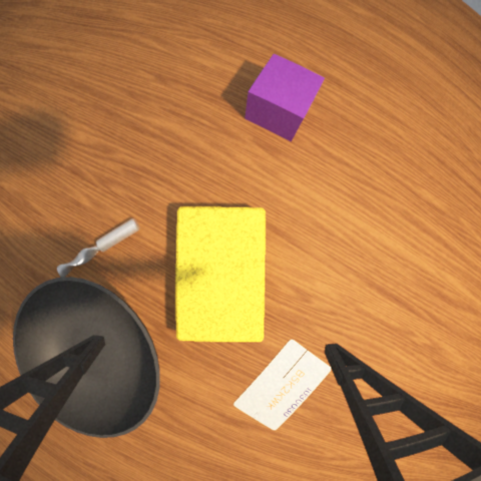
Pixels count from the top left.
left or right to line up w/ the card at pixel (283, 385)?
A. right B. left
A
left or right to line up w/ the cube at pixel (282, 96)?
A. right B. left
A
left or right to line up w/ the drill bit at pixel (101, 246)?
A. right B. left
B
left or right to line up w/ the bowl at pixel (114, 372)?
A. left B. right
A
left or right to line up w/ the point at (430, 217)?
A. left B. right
B
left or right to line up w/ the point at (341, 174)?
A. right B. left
A
